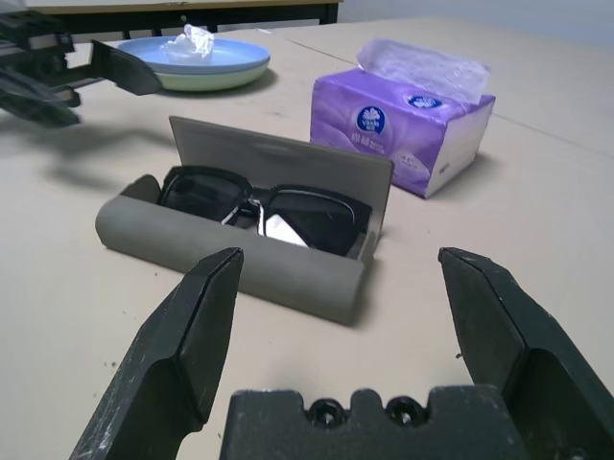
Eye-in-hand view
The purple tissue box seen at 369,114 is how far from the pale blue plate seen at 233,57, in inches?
13.9 inches
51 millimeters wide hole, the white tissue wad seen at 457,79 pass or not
Yes.
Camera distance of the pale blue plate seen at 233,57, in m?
Estimated at 0.560 meters.
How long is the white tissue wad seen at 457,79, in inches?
Probably 4.1 inches.
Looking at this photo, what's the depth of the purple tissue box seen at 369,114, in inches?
11.5 inches, roughly.
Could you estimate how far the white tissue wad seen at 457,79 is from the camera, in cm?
Around 29.2 centimeters.
